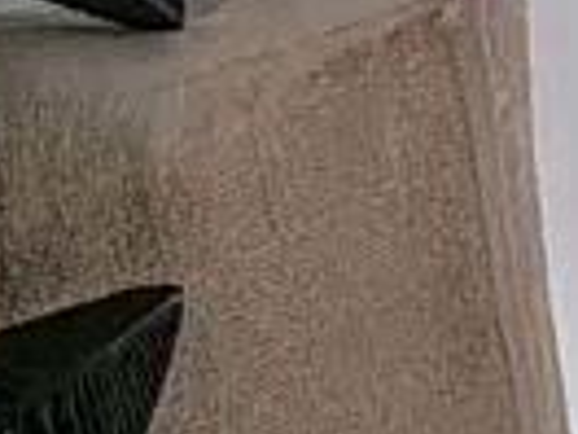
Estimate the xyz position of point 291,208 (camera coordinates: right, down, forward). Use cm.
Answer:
(0.2, -0.2, 25.9)

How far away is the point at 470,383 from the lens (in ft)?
0.94

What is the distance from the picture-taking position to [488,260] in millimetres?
281

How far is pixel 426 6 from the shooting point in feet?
0.87

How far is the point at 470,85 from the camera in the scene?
0.891ft

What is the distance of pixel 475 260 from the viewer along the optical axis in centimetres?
28.0

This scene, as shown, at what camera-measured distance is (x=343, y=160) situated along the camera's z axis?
26.3 cm

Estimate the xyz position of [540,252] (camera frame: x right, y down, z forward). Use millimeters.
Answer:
(79, 11, 292)

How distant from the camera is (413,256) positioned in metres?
0.27

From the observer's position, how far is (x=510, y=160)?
10.95 inches

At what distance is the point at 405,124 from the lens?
0.27m

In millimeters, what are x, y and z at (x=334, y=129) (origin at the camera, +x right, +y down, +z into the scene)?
(13, -24, 261)
